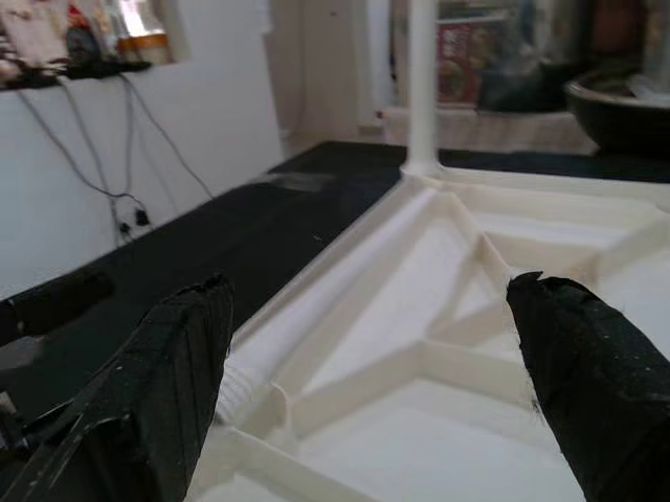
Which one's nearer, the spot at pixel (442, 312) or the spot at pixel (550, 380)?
spot at pixel (550, 380)

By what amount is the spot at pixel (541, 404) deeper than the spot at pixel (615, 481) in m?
0.021

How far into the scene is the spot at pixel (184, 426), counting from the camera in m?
0.074

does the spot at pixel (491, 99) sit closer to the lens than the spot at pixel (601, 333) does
no

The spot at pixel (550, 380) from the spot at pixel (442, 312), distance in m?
0.244

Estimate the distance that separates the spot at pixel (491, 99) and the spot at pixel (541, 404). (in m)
0.964

